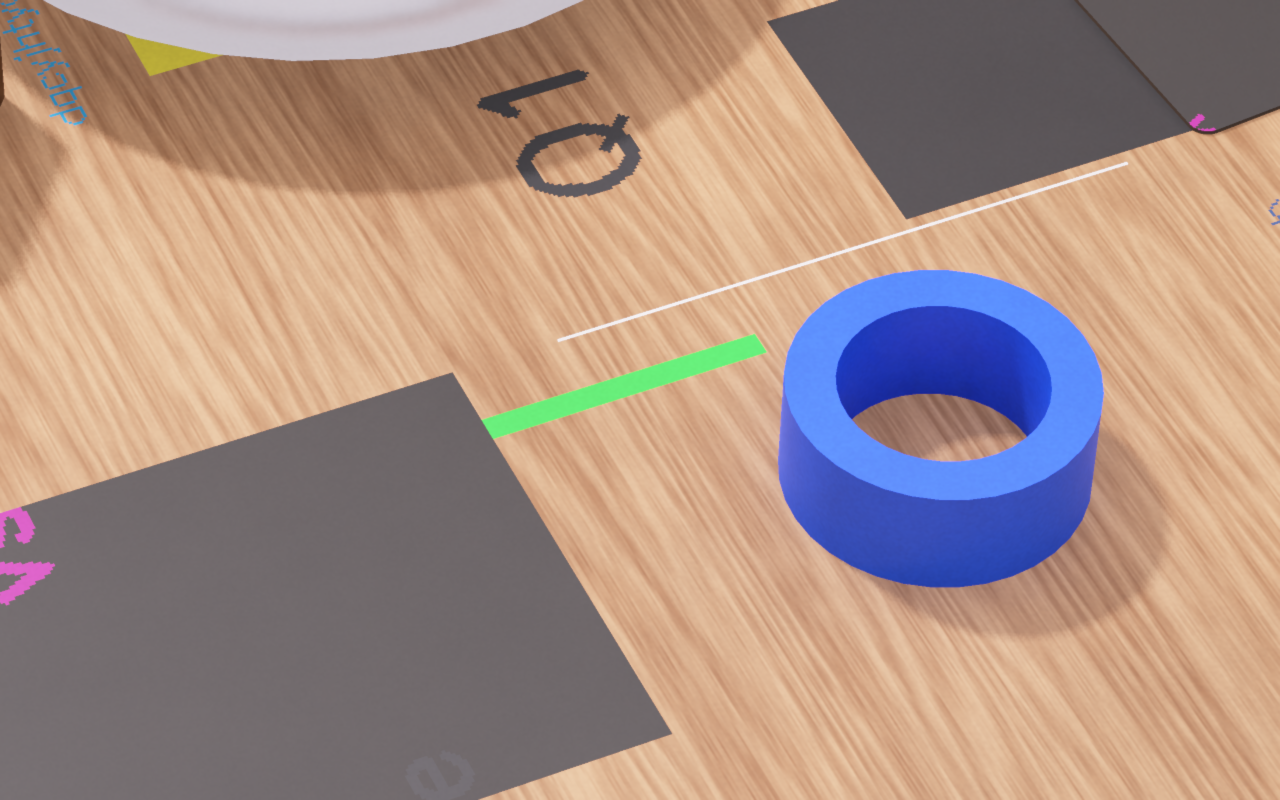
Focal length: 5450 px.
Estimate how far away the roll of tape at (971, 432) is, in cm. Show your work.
Physical size ≈ 4.6 cm
Edge pixels: (781, 409), (1096, 448)
Size in pixels = √((1096 - 781)² + (448 - 409)²) = 317 px
Distance from the camera = focal length × physical size / size in pixels = 5450 × 4.6 / 317 = 79.1 cm
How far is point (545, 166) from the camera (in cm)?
86.2
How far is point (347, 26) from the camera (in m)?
0.86
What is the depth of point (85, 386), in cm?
82.6
